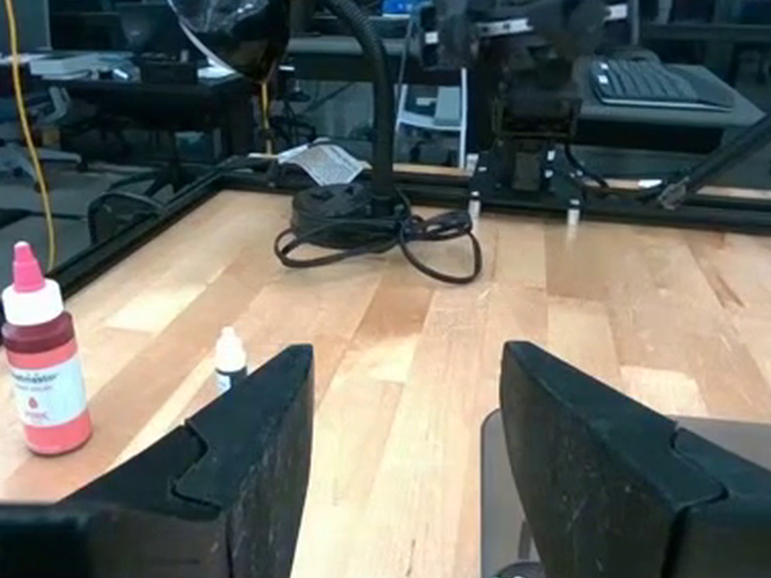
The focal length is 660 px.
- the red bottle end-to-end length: 11.8 cm
